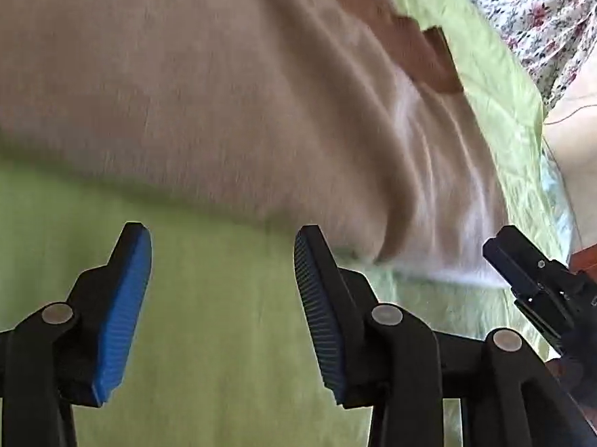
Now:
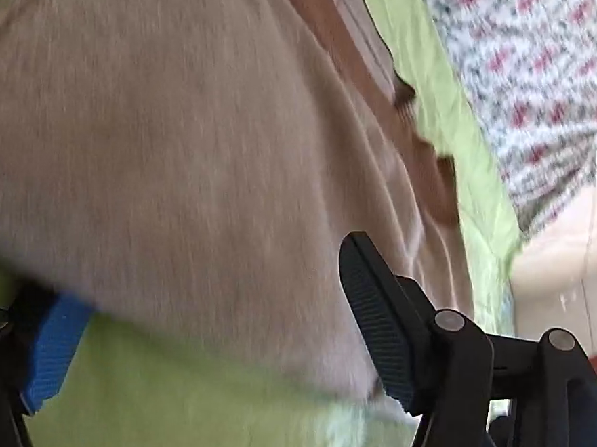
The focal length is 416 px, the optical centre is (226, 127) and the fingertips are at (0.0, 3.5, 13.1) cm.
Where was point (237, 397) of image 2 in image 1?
[238, 247]
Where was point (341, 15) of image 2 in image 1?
out of view
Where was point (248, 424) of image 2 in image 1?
[256, 278]
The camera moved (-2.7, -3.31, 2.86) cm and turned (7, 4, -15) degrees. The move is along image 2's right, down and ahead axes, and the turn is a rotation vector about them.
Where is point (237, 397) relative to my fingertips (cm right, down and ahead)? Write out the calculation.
Same point in image 1: (238, 247)
Lens distortion: too large to triangulate
Depth by eye ≈ 14.3 cm
Right of the camera ≈ 0.5 cm
Down from the camera ≈ 10.9 cm
Offset = (right, down, depth) − fingertips = (0.5, 10.9, 14.3) − (0.0, 3.5, 13.1) = (0.5, 7.4, 1.2) cm
Would closing now pinch that exact spot? no
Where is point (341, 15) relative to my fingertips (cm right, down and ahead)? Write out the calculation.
Same point in image 1: out of view, so can't triangulate
Depth by eye ≈ 31.6 cm
Right of the camera ≈ 9.3 cm
Down from the camera ≈ -8.9 cm
Offset = (right, down, depth) − fingertips = (9.3, -8.9, 31.6) − (0.0, 3.5, 13.1) = (9.3, -12.4, 18.5) cm
Would closing now pinch that exact spot? no
